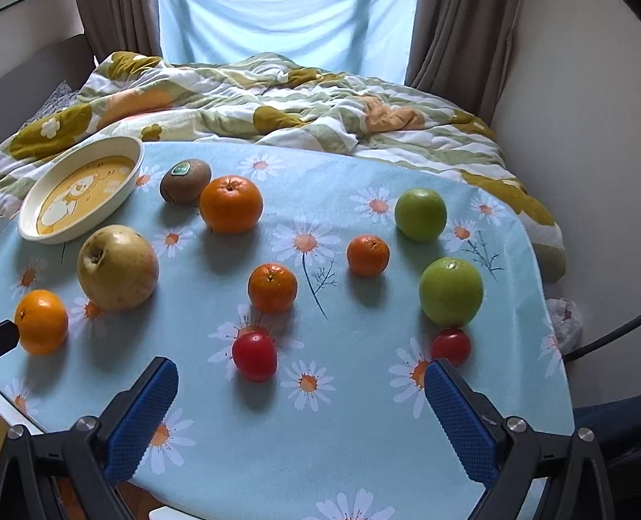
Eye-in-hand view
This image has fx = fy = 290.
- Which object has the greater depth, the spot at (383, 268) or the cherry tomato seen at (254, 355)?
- the spot at (383, 268)
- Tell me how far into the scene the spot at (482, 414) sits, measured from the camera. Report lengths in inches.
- 2.8 inches
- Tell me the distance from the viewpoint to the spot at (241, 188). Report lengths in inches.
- 9.7 inches
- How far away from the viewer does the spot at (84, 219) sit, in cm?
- 22.1 centimeters
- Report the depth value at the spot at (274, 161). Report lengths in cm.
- 34.4 centimeters
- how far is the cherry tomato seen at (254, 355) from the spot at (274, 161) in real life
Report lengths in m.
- 0.247 meters
